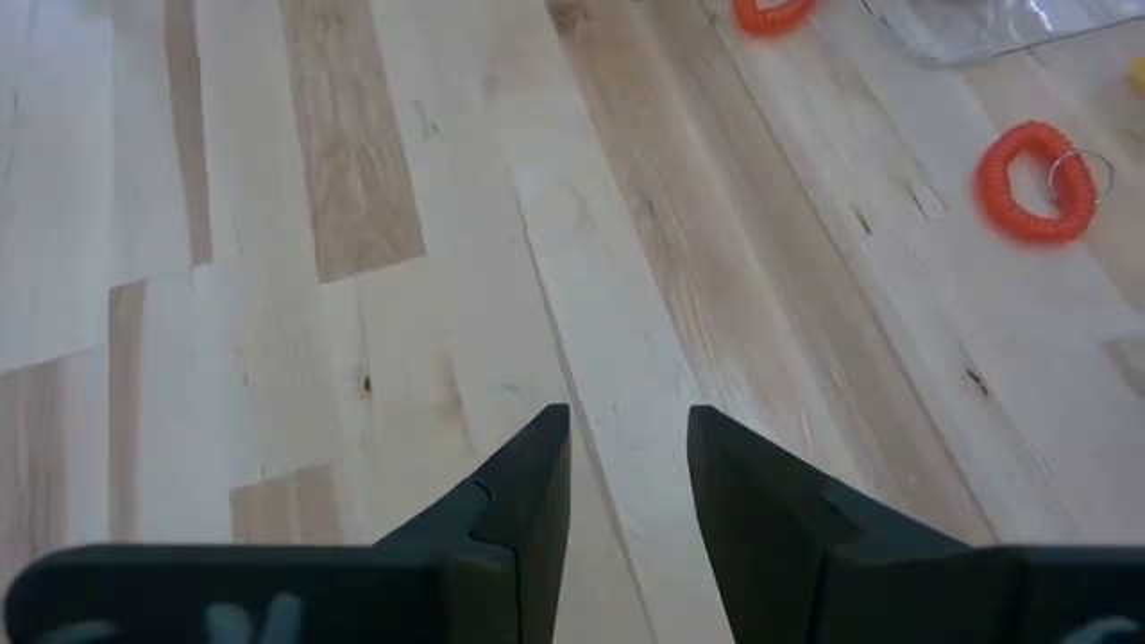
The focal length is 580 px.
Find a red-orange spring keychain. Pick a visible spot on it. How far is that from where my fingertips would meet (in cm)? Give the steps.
Where the fingertips would meet: at (630, 424), depth ≈ 10.9 cm
Red-orange spring keychain: at (1031, 140), depth ≈ 25.2 cm
Forward = object depth − fingertip depth = 25.2 − 10.9 = 14.3 cm
Right of the fingertips ≈ 19.0 cm
Down from the fingertips ≈ -10.0 cm
Distance = √(forward² + right² + down²) = √(14.3² + 19.0² + (-10.0)²) = 25.8 cm
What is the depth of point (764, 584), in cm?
7.3
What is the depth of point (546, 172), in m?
0.261
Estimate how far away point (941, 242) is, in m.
0.241
